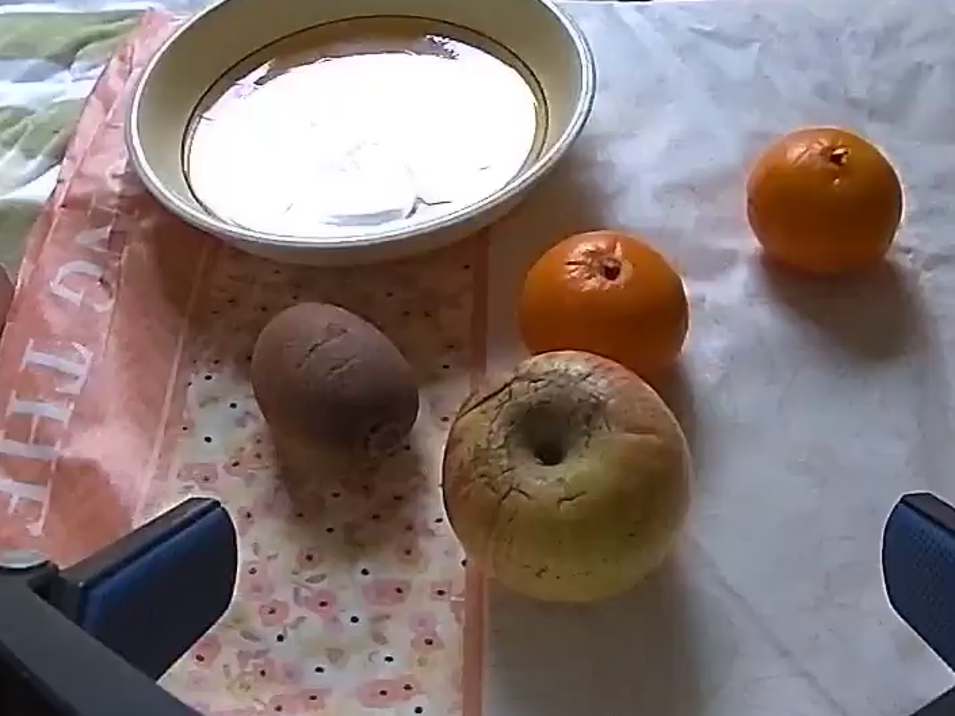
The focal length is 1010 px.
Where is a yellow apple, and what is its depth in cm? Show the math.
Location: (566, 470)
Edges: (566, 351), (566, 601)
Apparent size = 601 - 351 = 250 px
True size ≈ 7.1 cm
Depth = focal length · true size / apparent size = 1010 · 7.1 / 250 = 28.7 cm
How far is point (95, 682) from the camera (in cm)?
7.2
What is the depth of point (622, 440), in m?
0.269
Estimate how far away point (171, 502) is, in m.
0.316
